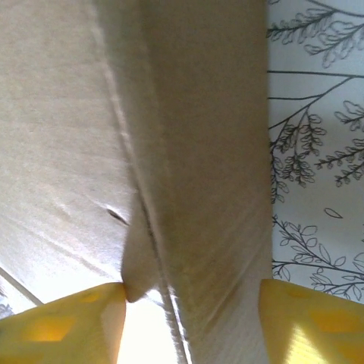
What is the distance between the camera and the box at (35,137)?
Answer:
9.3 cm
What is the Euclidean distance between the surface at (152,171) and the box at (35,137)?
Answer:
4.9 cm
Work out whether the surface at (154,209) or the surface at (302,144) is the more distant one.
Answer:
The surface at (302,144)
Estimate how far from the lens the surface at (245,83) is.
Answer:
7.9 cm
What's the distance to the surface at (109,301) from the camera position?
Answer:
7.9 cm
